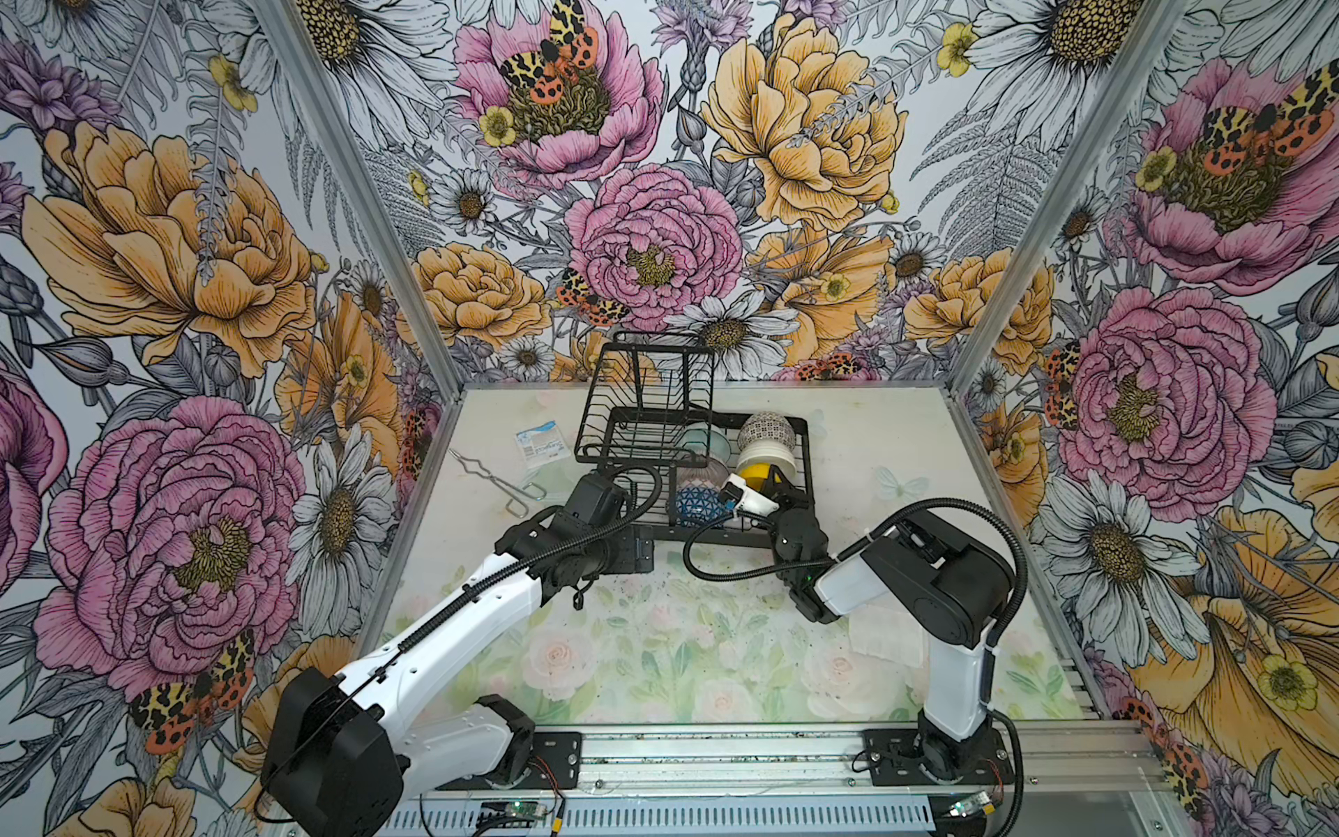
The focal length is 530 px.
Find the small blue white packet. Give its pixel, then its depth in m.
(540, 444), 1.120 m
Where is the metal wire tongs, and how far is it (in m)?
(531, 489), 1.058 m
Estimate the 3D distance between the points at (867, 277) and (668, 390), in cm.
47.4
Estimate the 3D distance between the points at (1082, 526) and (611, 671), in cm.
82.1
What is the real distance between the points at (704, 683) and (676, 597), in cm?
14.7
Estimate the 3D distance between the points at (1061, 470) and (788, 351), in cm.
57.1
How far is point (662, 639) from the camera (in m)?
0.866
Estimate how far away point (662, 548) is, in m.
0.983
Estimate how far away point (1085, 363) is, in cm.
89.1
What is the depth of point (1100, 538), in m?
0.863
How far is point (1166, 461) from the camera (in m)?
0.746
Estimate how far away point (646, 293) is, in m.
1.090
